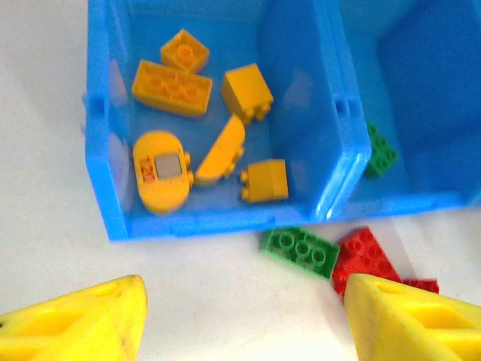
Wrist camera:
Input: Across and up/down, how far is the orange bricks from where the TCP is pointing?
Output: Left: 6.4 cm, then up: 3.4 cm.
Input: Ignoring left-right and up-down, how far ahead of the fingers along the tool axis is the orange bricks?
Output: 19.4 cm.
